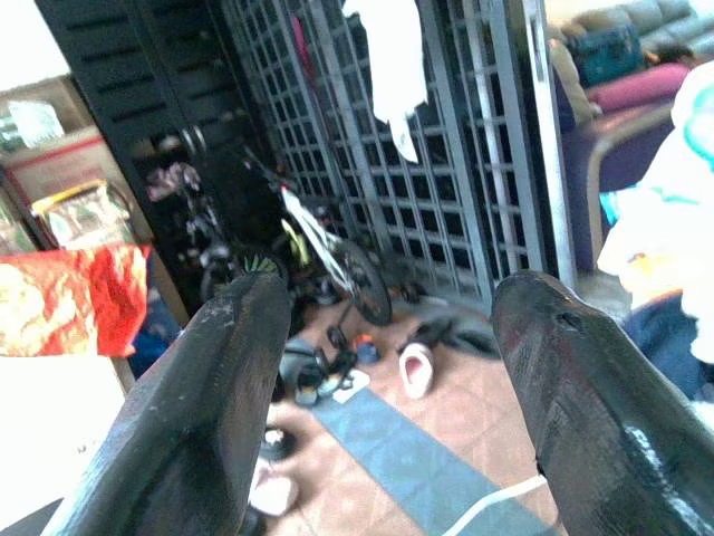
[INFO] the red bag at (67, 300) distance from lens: 1.58 m.
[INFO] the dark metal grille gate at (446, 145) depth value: 1.40 m.
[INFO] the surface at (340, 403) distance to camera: 1.41 m.
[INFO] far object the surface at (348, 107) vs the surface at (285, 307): The surface at (348, 107).
